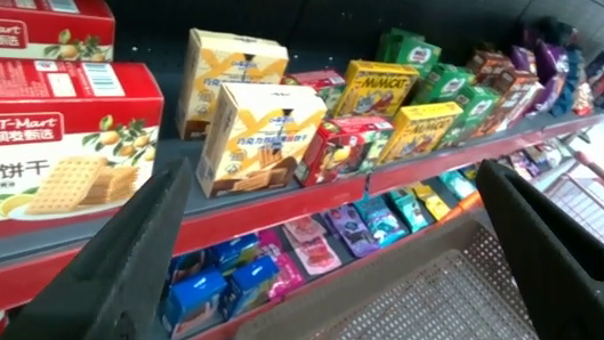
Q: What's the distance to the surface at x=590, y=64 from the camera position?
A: 1709 mm
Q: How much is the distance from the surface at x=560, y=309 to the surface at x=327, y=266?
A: 899 mm
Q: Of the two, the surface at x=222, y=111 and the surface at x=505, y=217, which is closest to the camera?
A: the surface at x=505, y=217
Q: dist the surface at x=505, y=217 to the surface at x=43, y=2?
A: 438 mm
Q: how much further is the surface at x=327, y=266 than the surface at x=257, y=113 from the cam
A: 560 mm
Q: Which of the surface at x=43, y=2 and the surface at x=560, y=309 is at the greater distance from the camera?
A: the surface at x=43, y=2
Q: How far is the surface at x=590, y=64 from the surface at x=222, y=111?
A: 1978 mm
